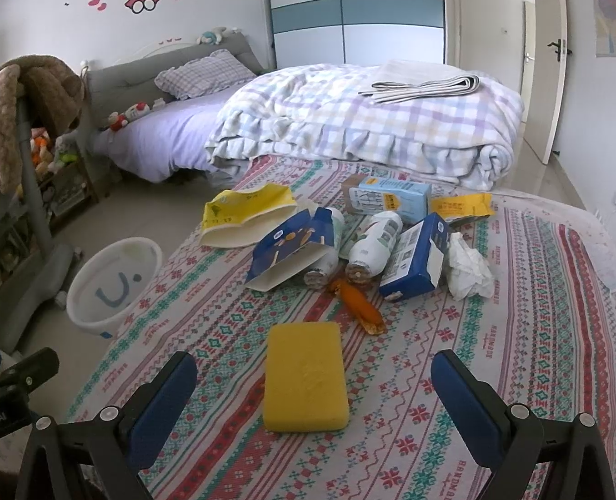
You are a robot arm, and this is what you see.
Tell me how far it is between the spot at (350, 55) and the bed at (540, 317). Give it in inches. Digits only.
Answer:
101.7
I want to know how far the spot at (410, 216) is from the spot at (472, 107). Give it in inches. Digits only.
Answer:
9.2
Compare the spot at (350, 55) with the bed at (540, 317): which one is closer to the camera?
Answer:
bed at (540, 317)
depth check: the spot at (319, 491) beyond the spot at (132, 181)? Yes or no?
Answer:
No.
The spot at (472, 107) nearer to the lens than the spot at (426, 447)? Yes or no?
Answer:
No.
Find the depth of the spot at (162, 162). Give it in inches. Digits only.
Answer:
38.4
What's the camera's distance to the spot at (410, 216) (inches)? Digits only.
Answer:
13.2
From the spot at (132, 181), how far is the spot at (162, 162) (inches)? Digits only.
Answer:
30.5
